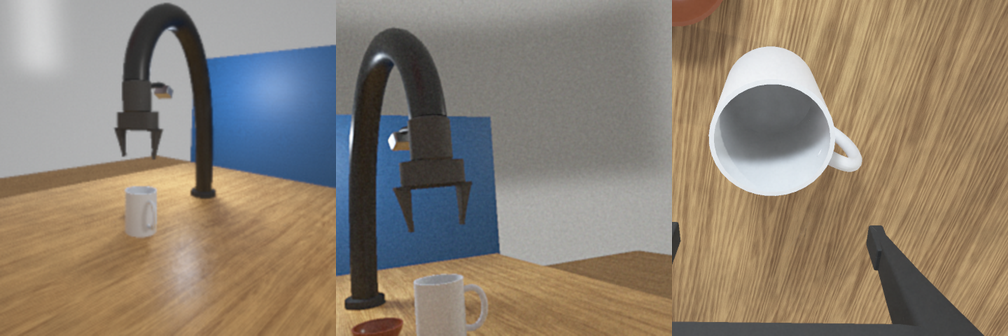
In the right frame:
Measured only along the gripper's pointing direction, how far away from the fingertips is the mug at column 776, row 126?
18.3 cm
Check whether the end effector's approach axis comes within 1 cm of the mug at column 776, row 126.
no
